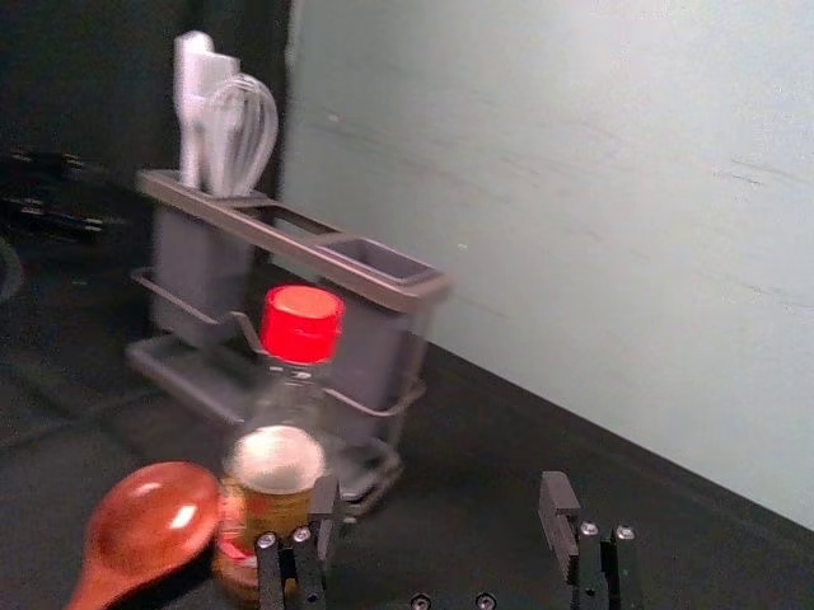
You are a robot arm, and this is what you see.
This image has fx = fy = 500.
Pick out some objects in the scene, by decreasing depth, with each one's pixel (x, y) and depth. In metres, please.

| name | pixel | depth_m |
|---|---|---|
| white whisk | [241, 117] | 0.357 |
| gray utensil holder | [205, 244] | 0.349 |
| brown wooden spoon | [159, 517] | 0.268 |
| glass bottle | [272, 463] | 0.214 |

